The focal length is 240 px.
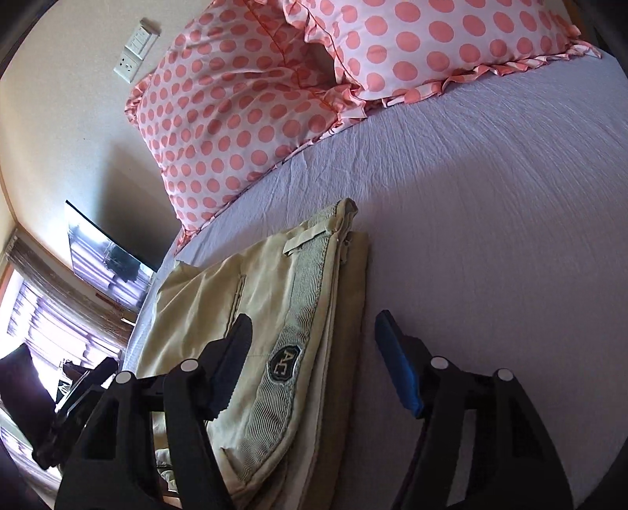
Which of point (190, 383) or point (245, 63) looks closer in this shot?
point (190, 383)

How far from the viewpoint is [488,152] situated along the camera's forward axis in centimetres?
13.5

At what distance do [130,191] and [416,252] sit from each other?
1.001 m

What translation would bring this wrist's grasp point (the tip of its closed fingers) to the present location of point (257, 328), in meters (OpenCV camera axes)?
(-0.039, 0.014, 0.027)

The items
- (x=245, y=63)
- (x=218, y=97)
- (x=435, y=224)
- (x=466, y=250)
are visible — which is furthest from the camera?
(x=218, y=97)

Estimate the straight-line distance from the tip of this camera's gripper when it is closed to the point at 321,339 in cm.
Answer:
1.8

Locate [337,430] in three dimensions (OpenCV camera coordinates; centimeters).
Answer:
(1.2, 8.6, 9.5)

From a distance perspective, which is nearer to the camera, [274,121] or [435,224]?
[435,224]

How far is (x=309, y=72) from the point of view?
14.12 inches

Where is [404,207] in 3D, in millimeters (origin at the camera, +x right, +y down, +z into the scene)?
(66, -34, 163)

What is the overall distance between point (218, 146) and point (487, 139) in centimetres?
40.3

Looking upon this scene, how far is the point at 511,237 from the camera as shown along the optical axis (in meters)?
0.099

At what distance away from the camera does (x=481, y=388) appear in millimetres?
60

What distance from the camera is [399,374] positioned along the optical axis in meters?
0.081

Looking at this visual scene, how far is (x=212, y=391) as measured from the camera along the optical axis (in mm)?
69

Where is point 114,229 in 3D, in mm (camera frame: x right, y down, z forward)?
(-1011, -129, 913)

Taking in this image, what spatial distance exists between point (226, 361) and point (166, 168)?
21.03 inches

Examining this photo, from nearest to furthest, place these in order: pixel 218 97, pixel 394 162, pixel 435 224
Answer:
pixel 435 224, pixel 394 162, pixel 218 97

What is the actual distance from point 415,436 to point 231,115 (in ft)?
1.551

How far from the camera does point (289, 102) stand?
336 mm

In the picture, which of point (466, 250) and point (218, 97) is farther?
point (218, 97)

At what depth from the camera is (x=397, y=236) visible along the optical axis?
0.154m

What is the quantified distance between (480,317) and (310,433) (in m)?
0.096

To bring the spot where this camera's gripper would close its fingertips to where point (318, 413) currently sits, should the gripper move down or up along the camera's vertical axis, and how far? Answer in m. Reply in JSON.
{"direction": "down", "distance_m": 0.033}

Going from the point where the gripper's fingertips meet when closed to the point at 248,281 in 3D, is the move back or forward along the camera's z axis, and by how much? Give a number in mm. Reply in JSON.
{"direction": "forward", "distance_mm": 72}

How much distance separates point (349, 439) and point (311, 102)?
0.411 metres

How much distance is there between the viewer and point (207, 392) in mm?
68
